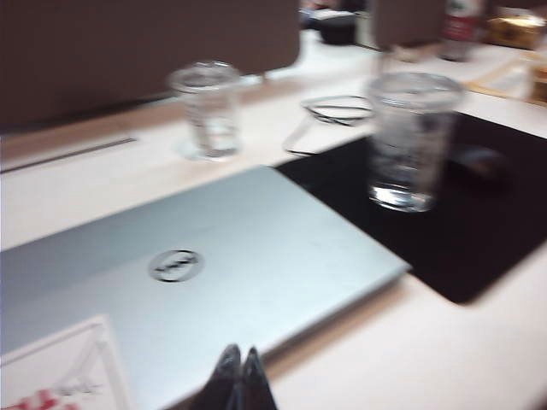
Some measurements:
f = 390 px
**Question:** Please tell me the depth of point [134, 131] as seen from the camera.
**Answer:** Roughly 64.7 cm from the viewpoint.

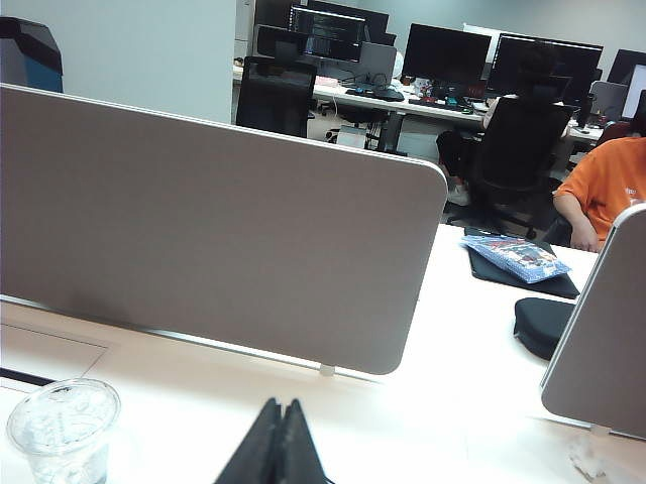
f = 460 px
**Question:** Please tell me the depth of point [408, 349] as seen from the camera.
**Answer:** Roughly 77.8 cm from the viewpoint.

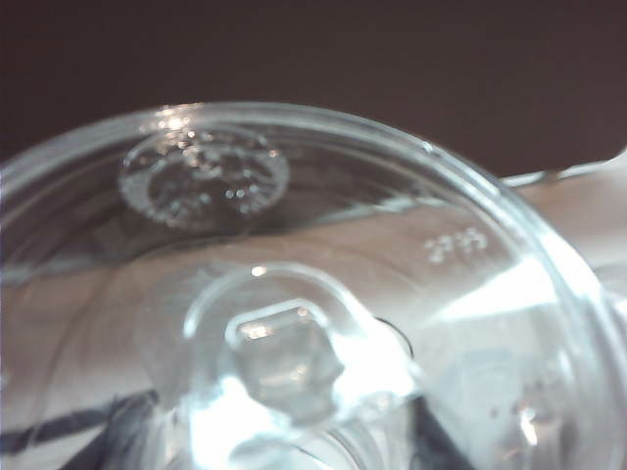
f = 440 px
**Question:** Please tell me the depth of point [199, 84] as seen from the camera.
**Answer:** Roughly 30.1 cm from the viewpoint.

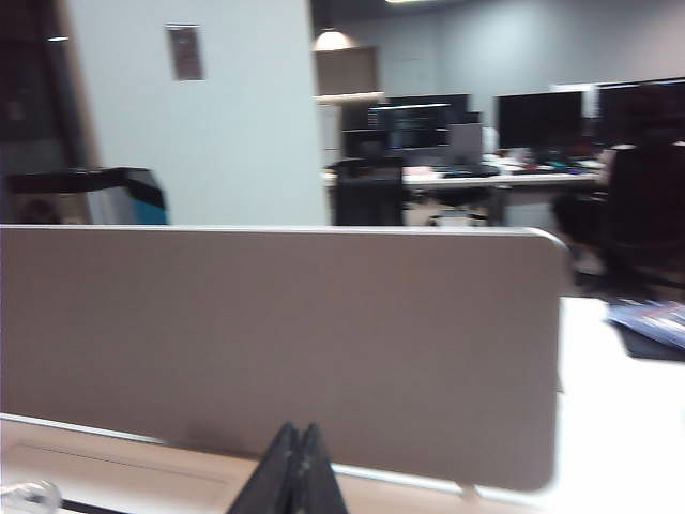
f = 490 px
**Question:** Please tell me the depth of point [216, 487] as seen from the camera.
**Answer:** Roughly 66.3 cm from the viewpoint.

